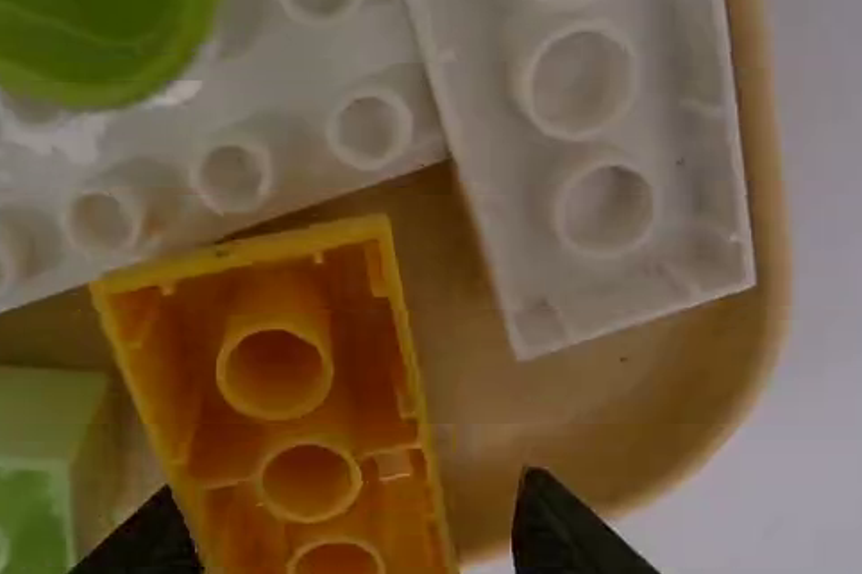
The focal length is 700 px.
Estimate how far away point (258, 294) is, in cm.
7.8
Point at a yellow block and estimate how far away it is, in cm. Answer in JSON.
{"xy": [383, 521], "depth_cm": 9.4}
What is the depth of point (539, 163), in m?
0.08
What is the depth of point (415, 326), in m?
0.10
